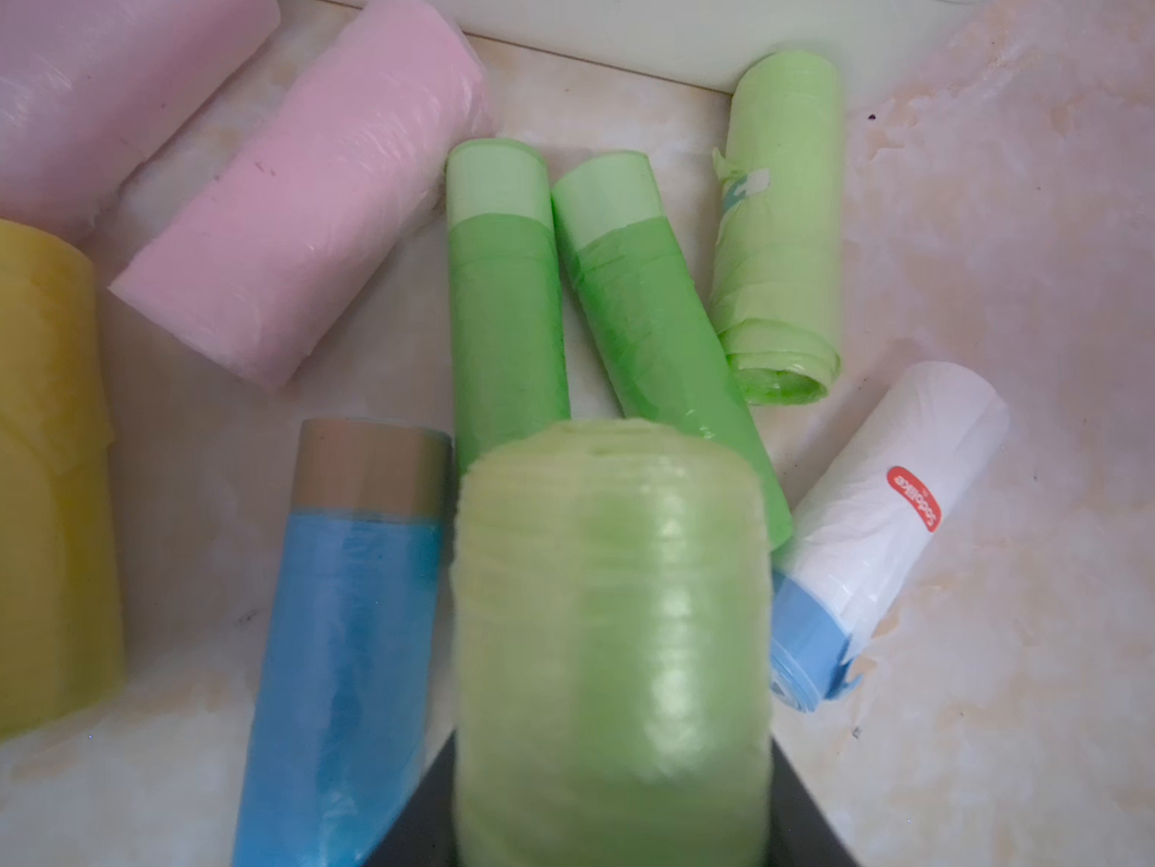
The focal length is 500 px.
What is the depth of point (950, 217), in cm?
27.1
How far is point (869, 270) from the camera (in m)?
0.25
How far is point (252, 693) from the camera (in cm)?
16.4
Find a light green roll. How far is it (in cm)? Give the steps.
Location: (778, 238)
Edge pixels: (773, 404), (780, 52)
Size in the image = √((780 - 773)² + (404 - 52)²) = 352 px
Real size ≈ 13.7 cm
Distance = focal length × real size / size in the image = 500 × 13.7 / 352 = 19.5 cm
